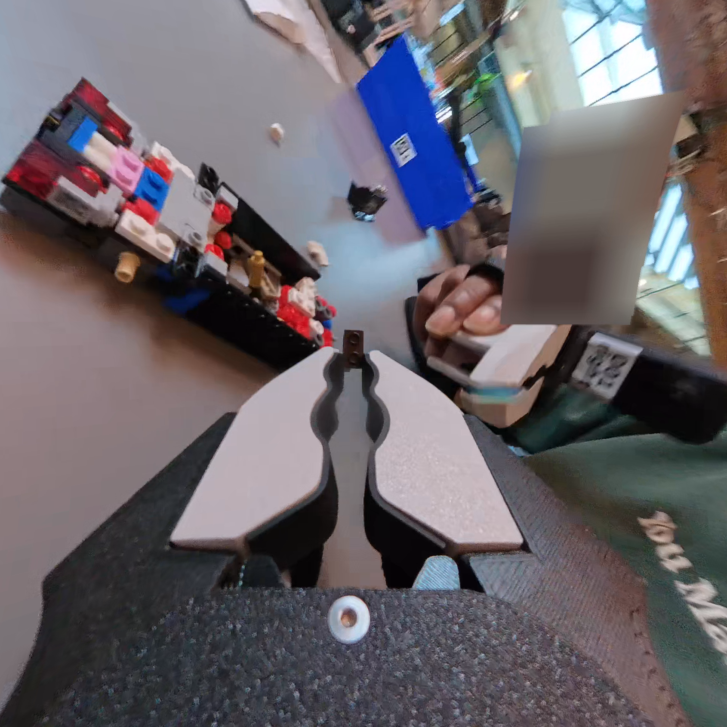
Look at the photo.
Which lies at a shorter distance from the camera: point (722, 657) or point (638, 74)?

Point (722, 657) is nearer the lens.

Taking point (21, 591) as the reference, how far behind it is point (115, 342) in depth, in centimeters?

My estimate is 3.8 centimetres.

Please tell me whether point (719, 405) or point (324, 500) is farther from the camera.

Point (719, 405) lies farther out.

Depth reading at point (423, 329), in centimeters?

Approximately 25.6 centimetres.

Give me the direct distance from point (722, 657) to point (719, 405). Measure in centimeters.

It comes to 12.7 centimetres.

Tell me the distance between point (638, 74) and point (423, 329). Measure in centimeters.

Close to 663.6 centimetres.

